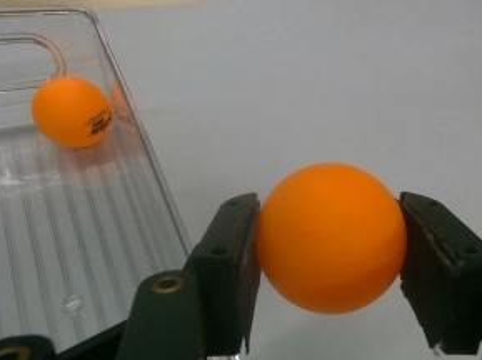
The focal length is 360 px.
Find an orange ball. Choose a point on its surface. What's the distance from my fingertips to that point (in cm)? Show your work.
Where the fingertips would meet: at (324, 224), depth ≈ 11.4 cm
Orange ball: at (331, 229), depth ≈ 7.1 cm
Forward = object depth - fingertip depth = 7.1 - 11.4 = -4.3 cm
Right of the fingertips ≈ -0.2 cm
Down from the fingertips ≈ -0.2 cm
Total distance = √(forward² + right² + down²) = √((-4.3)² + (-0.2)² + (-0.2)²) = 4.3 cm
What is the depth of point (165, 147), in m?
0.24
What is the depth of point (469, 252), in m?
0.07
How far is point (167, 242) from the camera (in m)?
0.20
